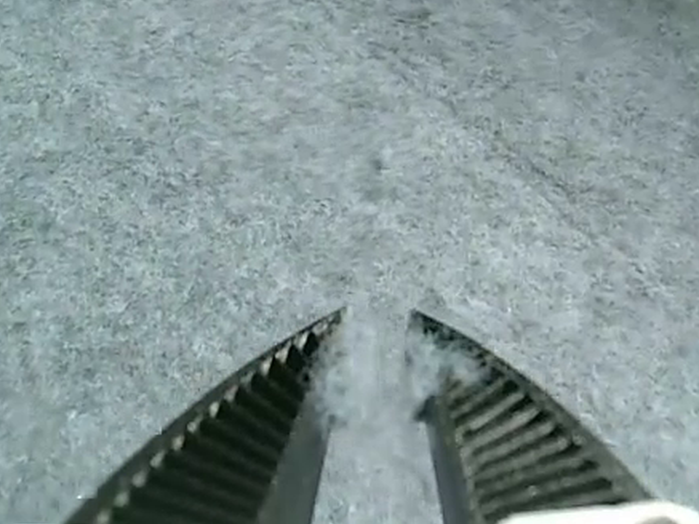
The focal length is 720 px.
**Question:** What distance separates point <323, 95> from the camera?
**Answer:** 249 millimeters

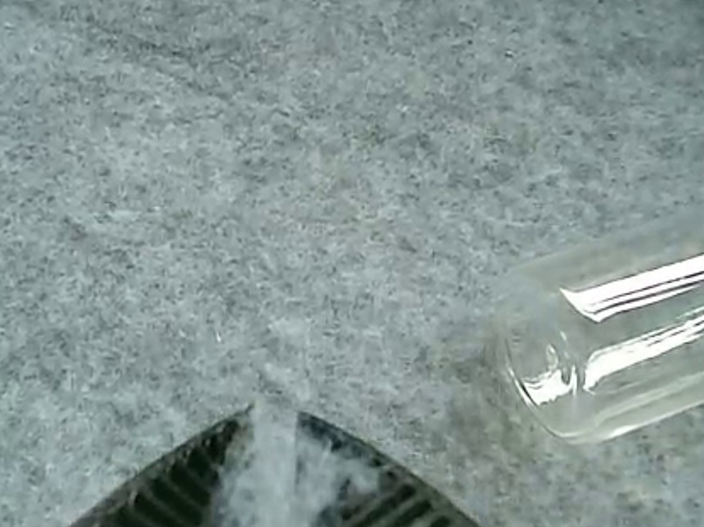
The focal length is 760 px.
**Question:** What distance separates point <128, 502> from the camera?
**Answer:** 105 millimeters

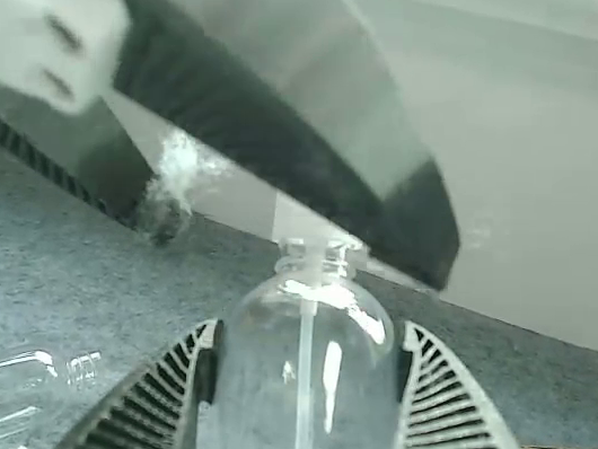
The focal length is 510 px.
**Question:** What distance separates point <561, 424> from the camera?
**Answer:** 346 millimeters

